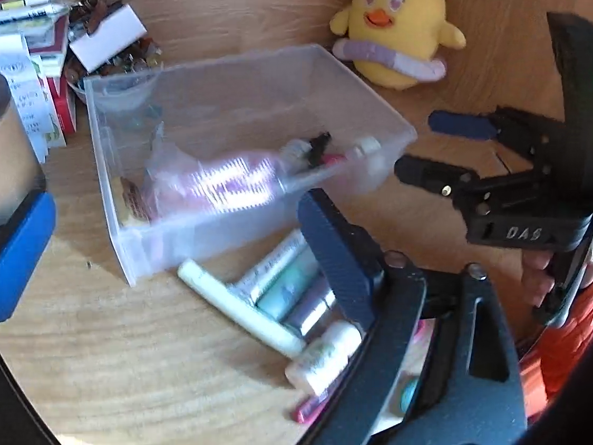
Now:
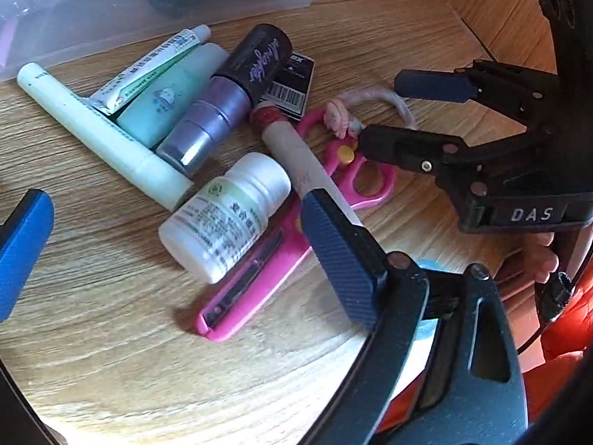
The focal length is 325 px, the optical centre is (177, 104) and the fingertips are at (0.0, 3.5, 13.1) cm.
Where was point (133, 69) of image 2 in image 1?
[264, 268]
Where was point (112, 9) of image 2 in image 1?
[243, 222]
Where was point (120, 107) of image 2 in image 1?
[259, 297]
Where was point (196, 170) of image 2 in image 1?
[309, 335]
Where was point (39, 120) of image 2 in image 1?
[195, 301]
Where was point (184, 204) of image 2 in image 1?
[302, 355]
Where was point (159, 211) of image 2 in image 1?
[282, 357]
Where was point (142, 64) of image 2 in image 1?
[271, 265]
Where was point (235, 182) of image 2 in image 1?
[332, 341]
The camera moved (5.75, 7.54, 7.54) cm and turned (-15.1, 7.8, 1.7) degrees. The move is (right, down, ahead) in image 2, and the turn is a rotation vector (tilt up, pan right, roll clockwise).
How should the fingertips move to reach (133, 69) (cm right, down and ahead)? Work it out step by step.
Match in image 1: (264, 268)
Lens distortion: too large to triangulate
Depth by eye ≈ 16.2 cm
Right of the camera = (x − centre x) × depth / focal length = (133 − 177) × 16.2 / 325 = -2.2 cm
Down from the camera = (y − centre y) × depth / focal length = (69 − 104) × 16.2 / 325 = -1.7 cm
Offset = (right, down, depth) − fingertips = (-2.2, -1.7, 16.2) − (0.0, 3.5, 13.1) = (-2.2, -5.2, 3.1) cm
Between the fingers? no
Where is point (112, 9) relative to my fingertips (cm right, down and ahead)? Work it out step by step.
Match in image 1: (243, 222)
Lens distortion: too large to triangulate
Depth by eye ≈ 16.3 cm
Right of the camera ≈ -3.4 cm
Down from the camera ≈ -5.0 cm
Offset = (right, down, depth) − fingertips = (-3.4, -5.0, 16.3) − (0.0, 3.5, 13.1) = (-3.4, -8.5, 3.2) cm
Between the fingers? no
